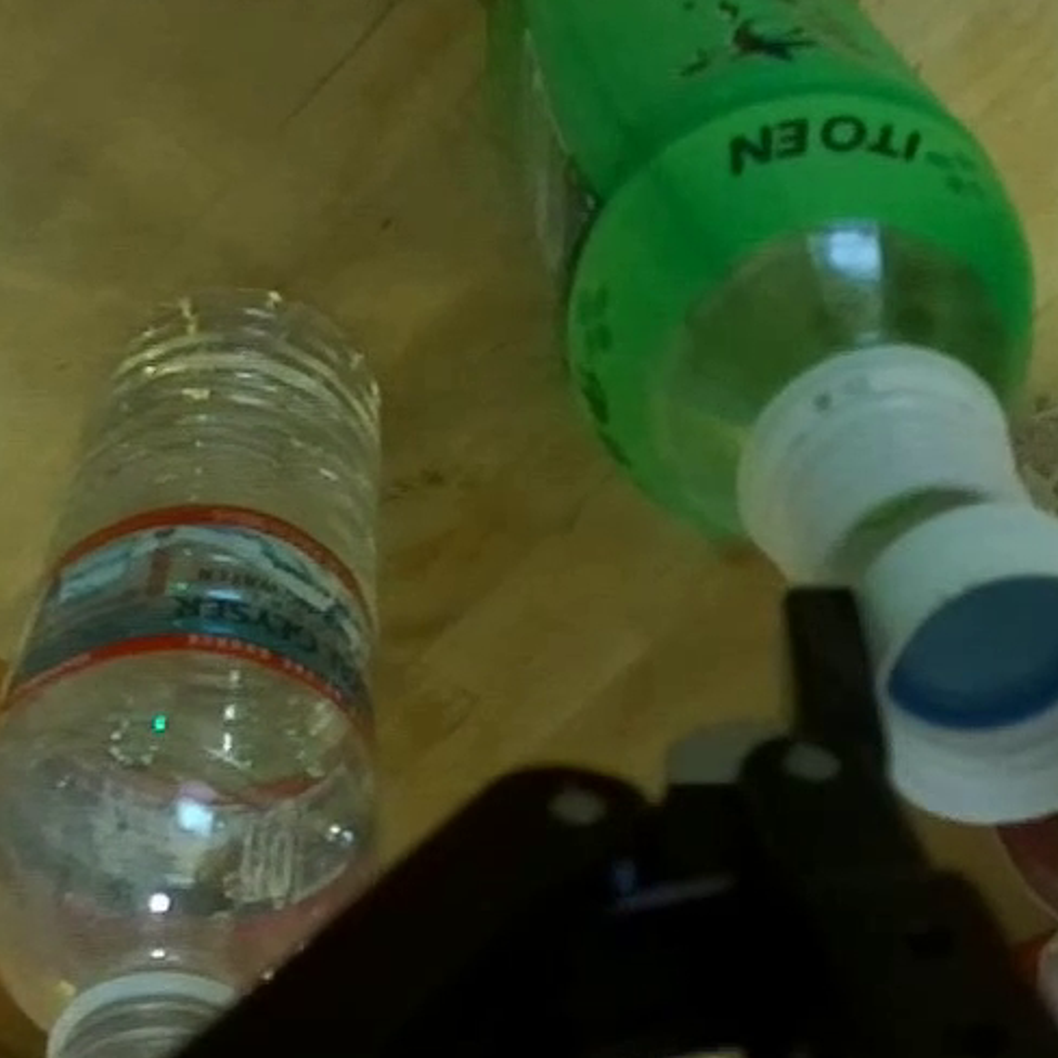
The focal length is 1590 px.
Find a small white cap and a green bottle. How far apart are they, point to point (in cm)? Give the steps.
Small white cap: at (1007, 642), depth ≈ 16.0 cm
Green bottle: at (777, 226), depth ≈ 19.0 cm
Difference across the image ≈ 5.2 cm
Depth difference = 19.0 − 16.0 = 3.0 cm
Distance = √(difference across the image² + depth difference²) = √(5.2² + 3.0²) = 6.0 cm
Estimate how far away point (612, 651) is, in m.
0.432
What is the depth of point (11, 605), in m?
0.392
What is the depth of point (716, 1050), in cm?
12.4
